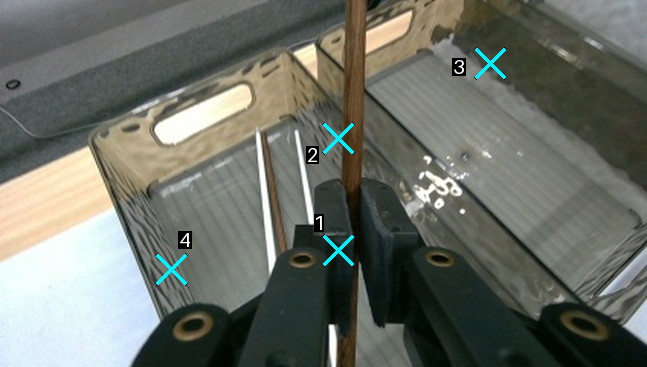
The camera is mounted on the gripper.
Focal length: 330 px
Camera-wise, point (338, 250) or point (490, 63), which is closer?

point (338, 250)

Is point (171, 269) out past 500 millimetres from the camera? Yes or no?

no

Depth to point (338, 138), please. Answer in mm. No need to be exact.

259 millimetres

